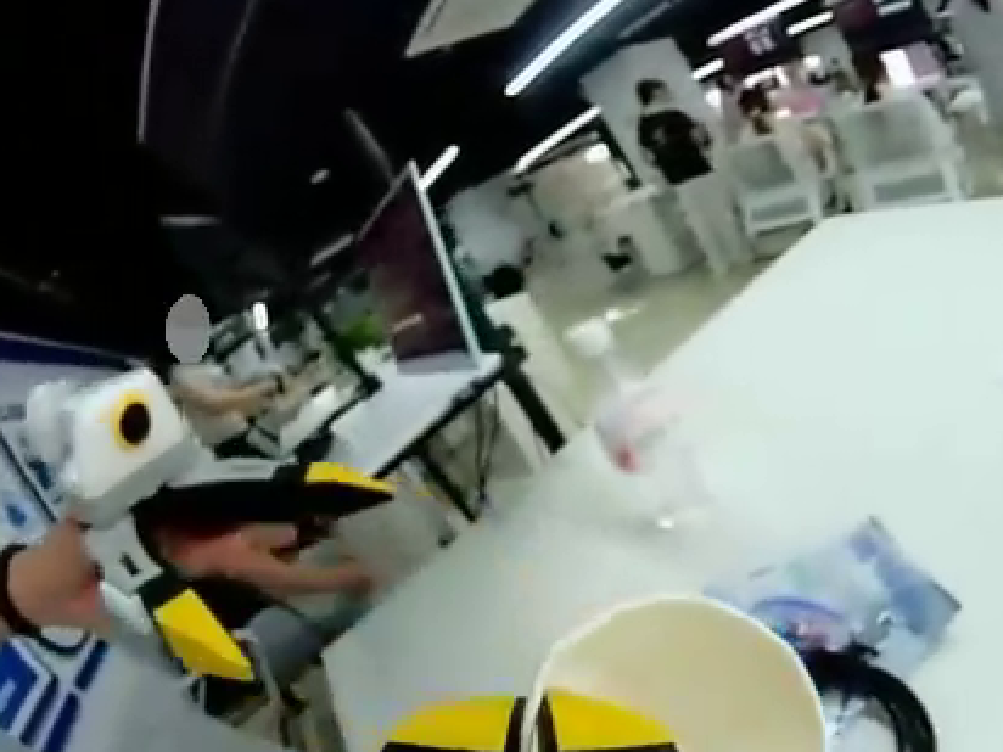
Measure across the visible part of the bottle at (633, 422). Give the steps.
Physical size ≈ 6.4 cm
Opposite edges: (599, 440), (673, 403)
Apparent size = sqrt((673 - 599)^2 + (440 - 403)^2) = 83 px
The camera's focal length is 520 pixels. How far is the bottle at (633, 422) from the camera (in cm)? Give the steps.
Depth = focal length * physical size / apparent size = 520 * 6.4 / 83 = 40.1 cm
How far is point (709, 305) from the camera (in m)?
2.815
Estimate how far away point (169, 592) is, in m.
0.168
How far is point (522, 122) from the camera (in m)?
4.509
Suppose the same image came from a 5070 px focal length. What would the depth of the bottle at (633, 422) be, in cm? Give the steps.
Depth = focal length * physical size / apparent size = 5070 * 6.4 / 83 = 390.9 cm
